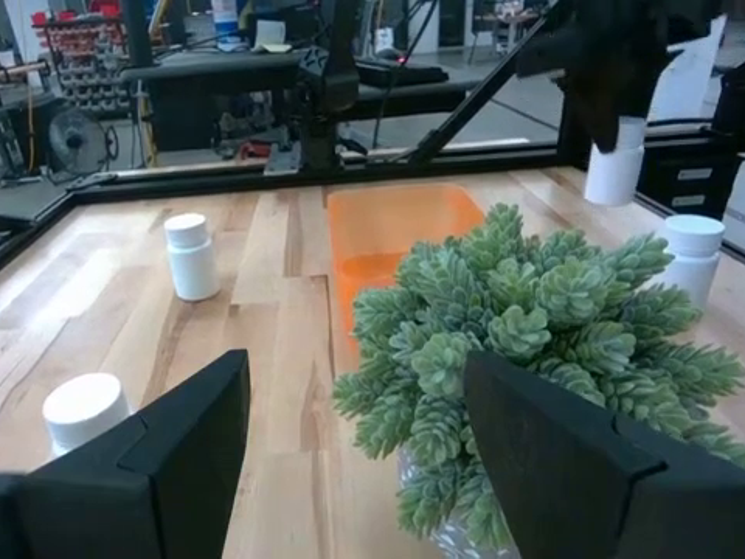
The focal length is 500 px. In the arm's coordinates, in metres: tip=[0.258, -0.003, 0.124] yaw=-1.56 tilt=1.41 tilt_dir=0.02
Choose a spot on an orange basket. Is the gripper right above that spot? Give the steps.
Orange basket: pixel (387, 218)
Where the gripper would land: below the picture
Gap right in the picture ≈ 0.055 m
Gap up in the picture ≈ 0.379 m
Picture right, in the arm's axes = (cos(yaw), sin(yaw)) = (cos(-1.56), sin(-1.56)) = (0.011, -1.000)
Picture up, in the arm's axes = (-sin(yaw), cos(yaw)) = (1.000, 0.011)
Move = gap right × picture right + gap up × picture up = 0.055 × (0.011, -1.000) + 0.379 × (1.000, 0.011) = (0.380, -0.051) m
Target = tip + move = (0.258, -0.003) + (0.380, -0.051) = (0.638, -0.054) m
Length of the move = √(0.380² + (-0.051)²) = 0.383 m
Lined up (within 0.02 m)? 0.383 ≥ 0.02, so no
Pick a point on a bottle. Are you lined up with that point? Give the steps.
Bottle: pixel (187, 232)
Where the gripper would land: below the picture
Gap right in the picture ≈ -0.127 m
Gap up in the picture ≈ 0.318 m
Picture right, in the arm's axes = (cos(yaw), sin(yaw)) = (cos(-1.56), sin(-1.56)) = (0.011, -1.000)
Picture up, in the arm's axes = (-sin(yaw), cos(yaw)) = (1.000, 0.011)
Move = gap right × picture right + gap up × picture up = -0.127 × (0.011, -1.000) + 0.318 × (1.000, 0.011) = (0.317, 0.130) m
Target = tip + move = (0.258, -0.003) + (0.317, 0.130) = (0.575, 0.127) m
Length of the move = √(0.317² + 0.130²) = 0.343 m
Lined up (within 0.02 m)? 0.343 ≥ 0.02, so no
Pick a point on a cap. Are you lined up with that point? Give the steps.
Cap: pixel (86, 406)
Where the gripper would land: below the picture
Gap right in the picture ≈ -0.124 m
Gap up in the picture ≈ 0.093 m
Picture right, in the arm's axes = (cos(yaw), sin(yaw)) = (cos(-1.56), sin(-1.56)) = (0.011, -1.000)
Picture up, in the arm's axes = (-sin(yaw), cos(yaw)) = (1.000, 0.011)
Move = gap right × picture right + gap up × picture up = -0.124 × (0.011, -1.000) + 0.093 × (1.000, 0.011) = (0.092, 0.125) m
Target = tip + move = (0.258, -0.003) + (0.092, 0.125) = (0.350, 0.122) m
Length of the move = √(0.092² + 0.125²) = 0.155 m
Lined up (within 0.02 m)? 0.155 ≥ 0.02, so no
